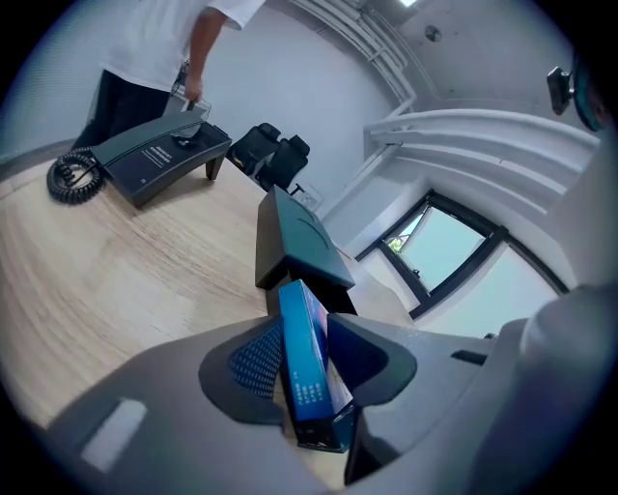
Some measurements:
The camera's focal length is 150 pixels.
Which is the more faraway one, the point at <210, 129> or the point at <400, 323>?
I'd go with the point at <400, 323>.

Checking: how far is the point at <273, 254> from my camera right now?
I'd estimate 0.18 m.

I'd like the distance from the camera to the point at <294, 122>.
1.70 m.

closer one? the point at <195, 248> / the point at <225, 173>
The point at <195, 248> is nearer.

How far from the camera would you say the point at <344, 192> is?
Estimated at 1.95 m.

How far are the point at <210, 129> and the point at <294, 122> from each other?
Just about 2.15 m.

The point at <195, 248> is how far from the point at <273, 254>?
It comes to 0.10 m.

